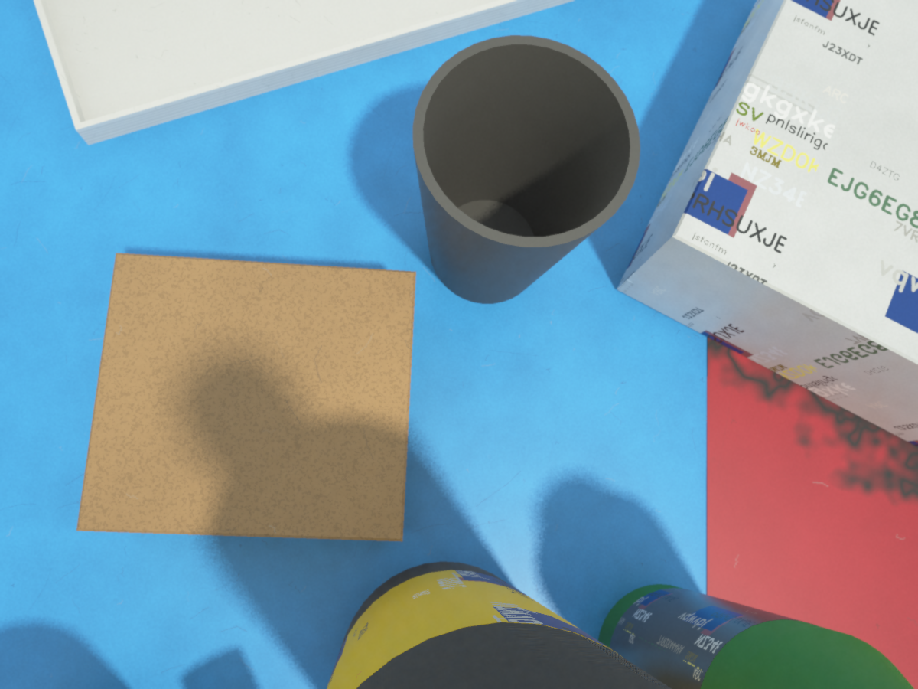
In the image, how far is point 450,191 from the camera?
283 millimetres

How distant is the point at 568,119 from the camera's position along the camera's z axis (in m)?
0.242

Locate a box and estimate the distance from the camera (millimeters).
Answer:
(252, 400), 234 millimeters

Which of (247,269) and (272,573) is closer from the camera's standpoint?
(247,269)

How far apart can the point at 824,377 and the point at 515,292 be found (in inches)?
4.84

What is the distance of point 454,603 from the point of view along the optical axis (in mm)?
160

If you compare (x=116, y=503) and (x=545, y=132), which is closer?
(x=116, y=503)

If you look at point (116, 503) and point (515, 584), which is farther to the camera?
point (515, 584)

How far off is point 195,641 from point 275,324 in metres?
0.119

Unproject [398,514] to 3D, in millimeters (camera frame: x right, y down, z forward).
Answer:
(-19, 53, 231)

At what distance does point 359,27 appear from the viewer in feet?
1.041

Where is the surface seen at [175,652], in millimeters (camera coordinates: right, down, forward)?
(-100, 108, 262)

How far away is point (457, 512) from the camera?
0.281 meters

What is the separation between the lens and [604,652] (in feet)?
0.377

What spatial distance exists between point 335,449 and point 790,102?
0.195 metres

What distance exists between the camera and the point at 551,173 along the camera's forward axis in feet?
0.882

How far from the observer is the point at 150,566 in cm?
26.7

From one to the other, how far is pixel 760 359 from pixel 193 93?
0.818 ft
